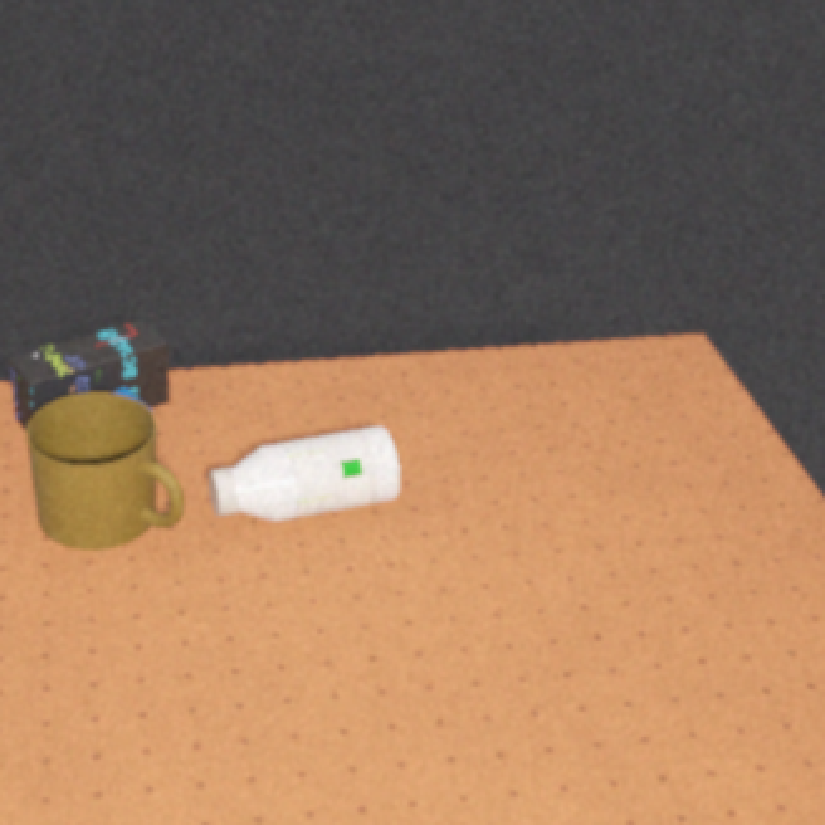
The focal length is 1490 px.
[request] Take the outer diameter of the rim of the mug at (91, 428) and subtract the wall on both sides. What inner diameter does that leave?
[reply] 82 mm.
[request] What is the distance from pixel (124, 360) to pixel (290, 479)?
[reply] 176 mm.
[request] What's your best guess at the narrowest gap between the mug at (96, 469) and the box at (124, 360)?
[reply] 49 mm.
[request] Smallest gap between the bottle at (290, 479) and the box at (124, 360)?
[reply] 127 mm.
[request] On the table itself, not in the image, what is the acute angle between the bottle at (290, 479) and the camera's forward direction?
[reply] 67°.
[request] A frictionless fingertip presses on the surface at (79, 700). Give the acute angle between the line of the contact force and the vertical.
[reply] 0°.
